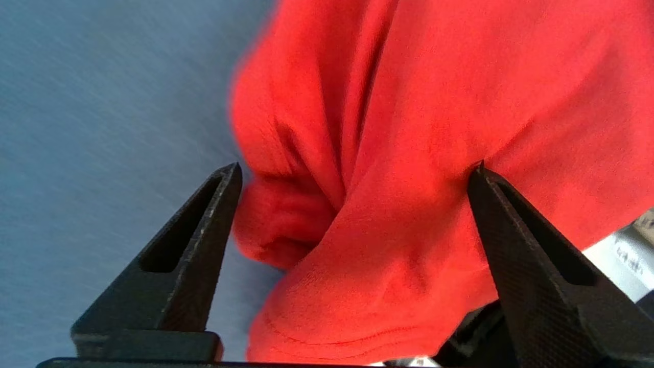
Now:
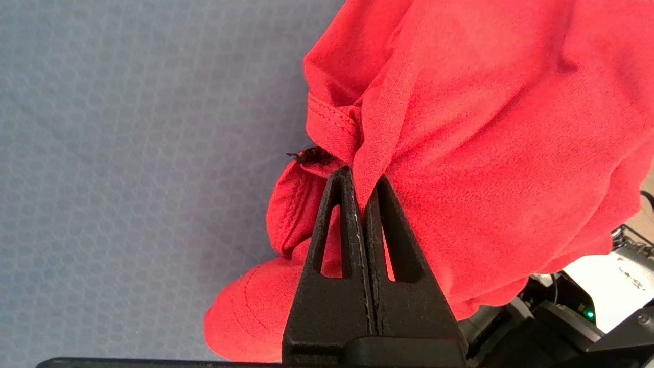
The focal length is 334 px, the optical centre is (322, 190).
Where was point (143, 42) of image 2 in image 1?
out of view
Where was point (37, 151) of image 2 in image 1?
out of view
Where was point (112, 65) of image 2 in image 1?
out of view
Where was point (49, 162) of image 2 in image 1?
out of view
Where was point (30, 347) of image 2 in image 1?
out of view
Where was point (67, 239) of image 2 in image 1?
out of view
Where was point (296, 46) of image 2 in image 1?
out of view
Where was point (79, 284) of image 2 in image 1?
out of view
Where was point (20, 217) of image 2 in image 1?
out of view
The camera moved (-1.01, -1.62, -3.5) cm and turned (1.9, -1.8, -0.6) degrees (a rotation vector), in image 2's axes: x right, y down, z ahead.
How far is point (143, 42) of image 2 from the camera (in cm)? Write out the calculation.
Same point in image 1: out of view, so can't triangulate
Depth by eye ≈ 16.8 cm
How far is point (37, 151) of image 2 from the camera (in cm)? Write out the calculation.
Same point in image 1: out of view, so can't triangulate
Depth by eye ≈ 16.7 cm
